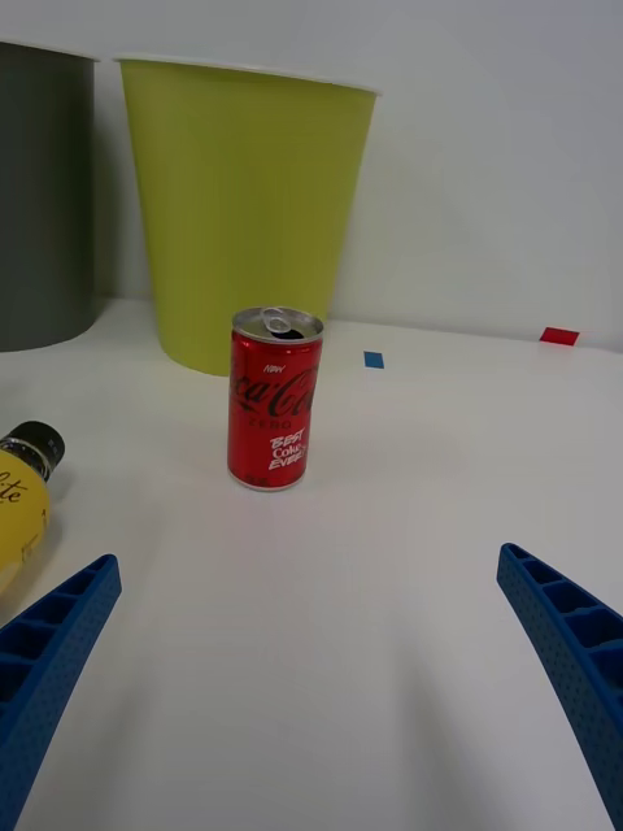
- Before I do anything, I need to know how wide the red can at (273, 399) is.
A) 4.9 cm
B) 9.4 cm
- A)
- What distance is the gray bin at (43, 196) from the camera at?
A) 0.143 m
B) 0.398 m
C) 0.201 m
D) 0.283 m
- B)
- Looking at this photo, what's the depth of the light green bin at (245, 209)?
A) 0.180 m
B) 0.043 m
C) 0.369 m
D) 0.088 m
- C)
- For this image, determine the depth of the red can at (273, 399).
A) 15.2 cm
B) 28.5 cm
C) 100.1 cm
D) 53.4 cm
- B)
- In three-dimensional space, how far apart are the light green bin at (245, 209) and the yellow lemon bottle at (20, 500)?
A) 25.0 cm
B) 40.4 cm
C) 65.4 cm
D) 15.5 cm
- A)
